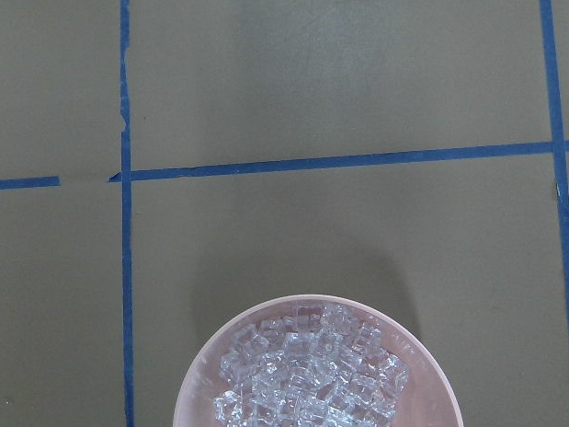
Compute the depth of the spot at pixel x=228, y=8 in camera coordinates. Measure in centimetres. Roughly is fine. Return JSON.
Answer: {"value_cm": 42}
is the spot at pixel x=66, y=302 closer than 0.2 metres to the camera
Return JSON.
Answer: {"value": false}
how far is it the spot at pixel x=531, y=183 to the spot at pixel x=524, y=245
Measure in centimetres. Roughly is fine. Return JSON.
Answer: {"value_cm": 6}
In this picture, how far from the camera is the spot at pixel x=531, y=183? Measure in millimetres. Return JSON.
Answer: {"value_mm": 379}
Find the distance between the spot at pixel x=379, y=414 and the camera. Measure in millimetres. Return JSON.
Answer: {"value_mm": 344}
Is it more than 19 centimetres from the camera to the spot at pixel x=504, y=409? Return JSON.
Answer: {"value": true}
